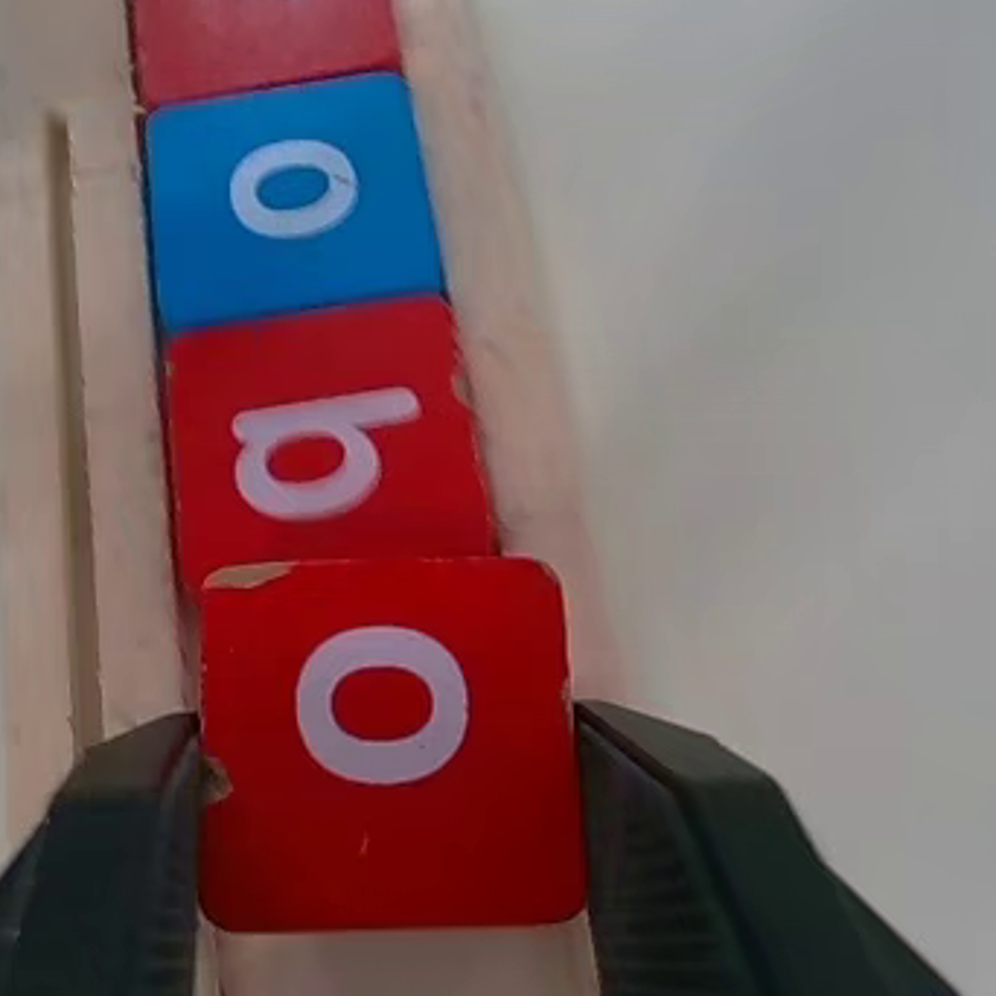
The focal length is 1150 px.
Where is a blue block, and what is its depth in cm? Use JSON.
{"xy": [283, 193], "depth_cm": 12.9}
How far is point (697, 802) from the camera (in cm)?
7.4
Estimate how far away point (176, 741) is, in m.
0.09
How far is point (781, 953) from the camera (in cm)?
6.4
